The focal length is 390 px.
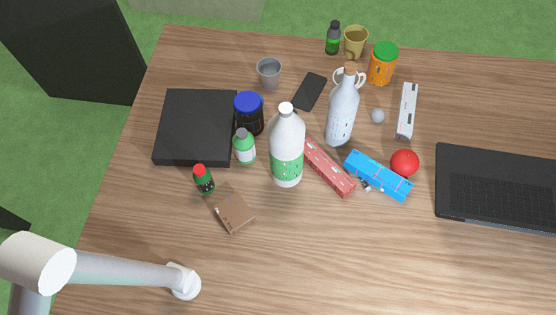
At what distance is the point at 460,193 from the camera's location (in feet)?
3.41

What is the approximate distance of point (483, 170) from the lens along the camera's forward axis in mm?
1071

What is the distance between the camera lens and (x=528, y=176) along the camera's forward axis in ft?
3.48

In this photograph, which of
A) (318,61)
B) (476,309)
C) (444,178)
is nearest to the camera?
(476,309)

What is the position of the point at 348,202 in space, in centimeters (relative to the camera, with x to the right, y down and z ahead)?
(18.7, 12.0, 105.0)

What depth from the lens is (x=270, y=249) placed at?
39.20 inches

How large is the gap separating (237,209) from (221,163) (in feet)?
0.47

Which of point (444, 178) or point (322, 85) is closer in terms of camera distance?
point (444, 178)

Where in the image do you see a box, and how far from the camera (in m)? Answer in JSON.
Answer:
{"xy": [234, 213], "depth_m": 1.015}

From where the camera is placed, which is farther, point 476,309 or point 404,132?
point 404,132

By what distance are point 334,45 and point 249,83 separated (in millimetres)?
296

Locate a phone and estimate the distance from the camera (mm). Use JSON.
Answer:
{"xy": [308, 91], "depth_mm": 1216}

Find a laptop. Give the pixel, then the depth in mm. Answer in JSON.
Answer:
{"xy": [501, 190], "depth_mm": 1041}

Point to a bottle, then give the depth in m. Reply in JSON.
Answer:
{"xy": [244, 146], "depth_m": 1.033}

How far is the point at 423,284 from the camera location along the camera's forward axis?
94.6 centimetres

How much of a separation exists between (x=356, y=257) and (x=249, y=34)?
815 mm

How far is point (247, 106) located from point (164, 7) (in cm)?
193.9

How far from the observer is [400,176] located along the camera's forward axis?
1039mm

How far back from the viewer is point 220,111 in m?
1.15

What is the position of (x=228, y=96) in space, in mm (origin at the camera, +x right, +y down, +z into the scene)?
(-147, -181, 1171)

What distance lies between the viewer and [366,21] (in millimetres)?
2608
